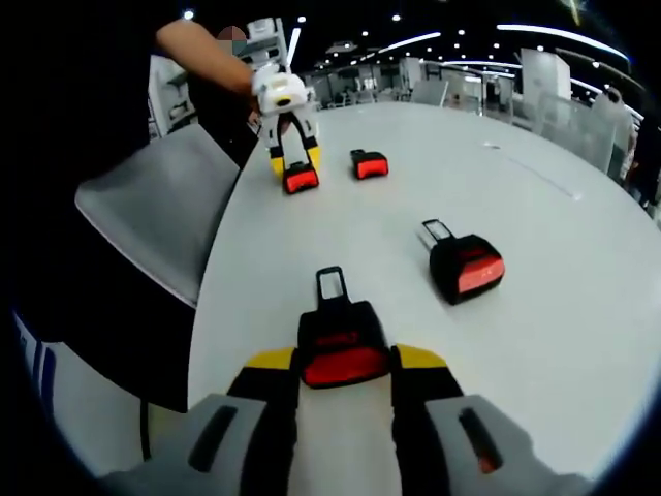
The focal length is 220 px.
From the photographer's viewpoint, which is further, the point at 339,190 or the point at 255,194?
the point at 255,194

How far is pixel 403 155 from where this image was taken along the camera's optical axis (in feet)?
1.235

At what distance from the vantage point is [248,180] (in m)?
0.421

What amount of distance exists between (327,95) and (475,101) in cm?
400.7

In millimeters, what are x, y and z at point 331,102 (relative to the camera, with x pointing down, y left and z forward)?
(-3764, 170, 4514)

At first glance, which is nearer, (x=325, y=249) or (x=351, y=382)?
(x=351, y=382)

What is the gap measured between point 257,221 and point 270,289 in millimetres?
129

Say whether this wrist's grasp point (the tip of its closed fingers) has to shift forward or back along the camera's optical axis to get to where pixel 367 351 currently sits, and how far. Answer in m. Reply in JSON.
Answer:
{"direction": "back", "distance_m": 0.021}

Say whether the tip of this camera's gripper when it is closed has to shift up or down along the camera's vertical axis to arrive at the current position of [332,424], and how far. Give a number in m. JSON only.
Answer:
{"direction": "down", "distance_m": 0.035}

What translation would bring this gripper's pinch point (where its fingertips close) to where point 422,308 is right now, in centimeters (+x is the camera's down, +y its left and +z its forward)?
(-2.3, -5.6, 1.8)

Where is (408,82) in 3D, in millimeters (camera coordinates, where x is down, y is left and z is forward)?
(-4516, -1863, 4210)

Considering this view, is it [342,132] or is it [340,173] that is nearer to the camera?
[340,173]

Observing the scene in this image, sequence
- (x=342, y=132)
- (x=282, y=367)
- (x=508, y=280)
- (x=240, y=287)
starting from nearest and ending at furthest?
(x=282, y=367)
(x=508, y=280)
(x=240, y=287)
(x=342, y=132)

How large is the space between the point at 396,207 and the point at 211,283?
22.2 centimetres

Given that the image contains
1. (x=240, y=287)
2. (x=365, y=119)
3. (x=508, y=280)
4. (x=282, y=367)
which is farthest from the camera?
(x=365, y=119)

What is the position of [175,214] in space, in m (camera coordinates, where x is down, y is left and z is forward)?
(-0.053, 0.222, 0.234)

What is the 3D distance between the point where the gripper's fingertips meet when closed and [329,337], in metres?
0.022

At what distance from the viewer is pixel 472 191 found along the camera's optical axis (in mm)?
248

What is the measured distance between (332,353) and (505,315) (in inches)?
5.01

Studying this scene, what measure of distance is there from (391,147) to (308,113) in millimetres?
205

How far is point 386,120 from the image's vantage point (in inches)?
28.41

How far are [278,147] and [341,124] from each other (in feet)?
1.856

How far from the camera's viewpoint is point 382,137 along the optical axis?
502 millimetres

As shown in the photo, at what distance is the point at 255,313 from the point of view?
0.164 metres

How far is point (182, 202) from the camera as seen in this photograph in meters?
0.260

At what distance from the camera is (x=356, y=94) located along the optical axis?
14.095 ft

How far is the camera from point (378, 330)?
116 mm
